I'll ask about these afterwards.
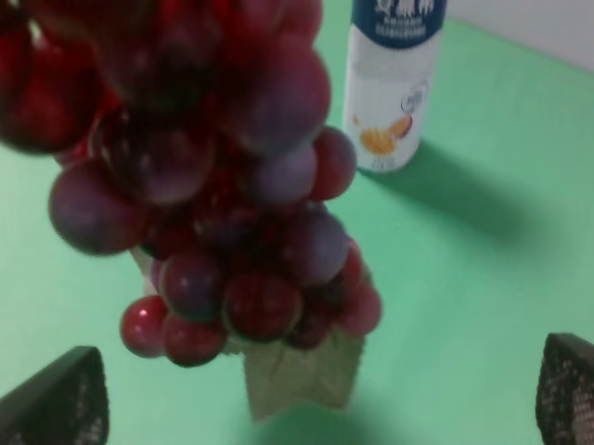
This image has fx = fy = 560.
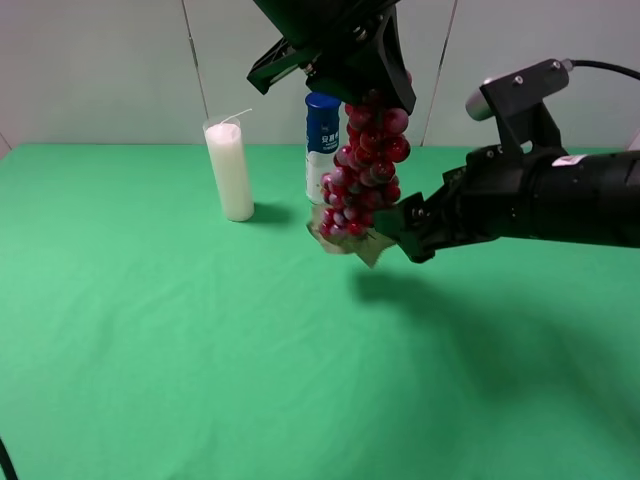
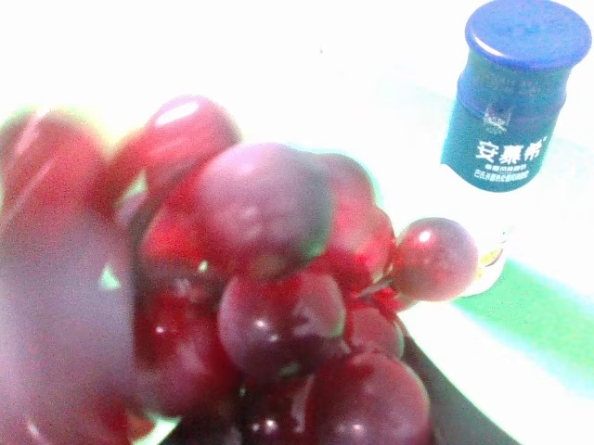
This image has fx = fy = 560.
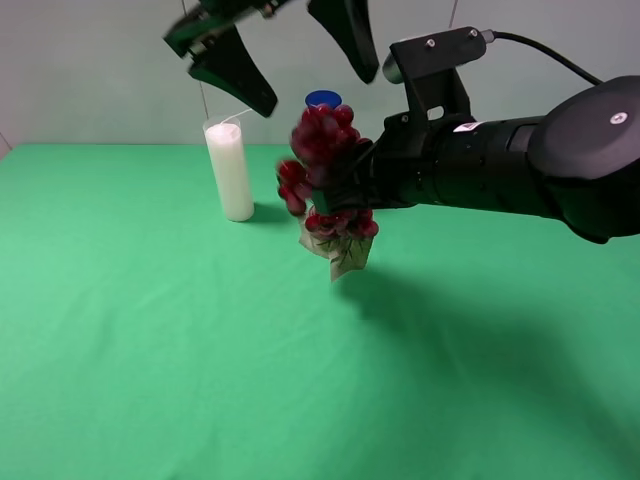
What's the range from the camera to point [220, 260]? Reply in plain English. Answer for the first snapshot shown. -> I'd estimate 152 millimetres.
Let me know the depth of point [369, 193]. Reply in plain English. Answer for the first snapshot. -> About 361 millimetres from the camera.
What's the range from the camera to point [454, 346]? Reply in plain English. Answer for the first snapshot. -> Estimated at 303 millimetres.
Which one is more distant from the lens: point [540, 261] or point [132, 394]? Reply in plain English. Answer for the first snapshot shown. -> My answer is point [540, 261].
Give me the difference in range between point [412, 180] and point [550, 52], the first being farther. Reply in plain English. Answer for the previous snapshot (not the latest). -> Point [412, 180] is 195 millimetres farther back.
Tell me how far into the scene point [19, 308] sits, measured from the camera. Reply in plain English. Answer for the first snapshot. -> Approximately 315 millimetres.
